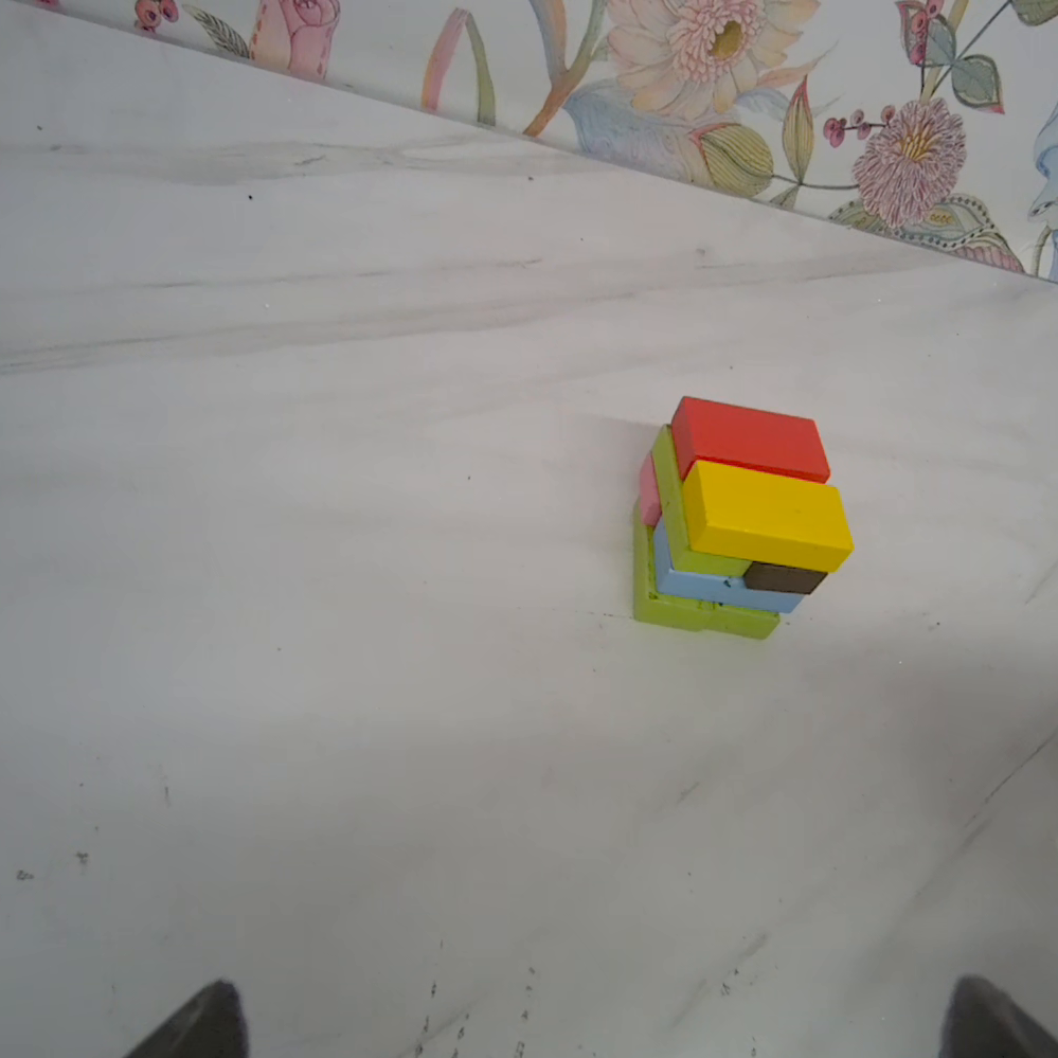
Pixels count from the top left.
The physical width of the yellow block at x=774, y=518 comes out to 34 millimetres.
From one end to the other, the yellow block at x=774, y=518 is roughly 65 millimetres.
The range from the camera to the yellow block at x=774, y=518 is 263 millimetres.
The red block at x=725, y=434 is at a depth of 280 millimetres.
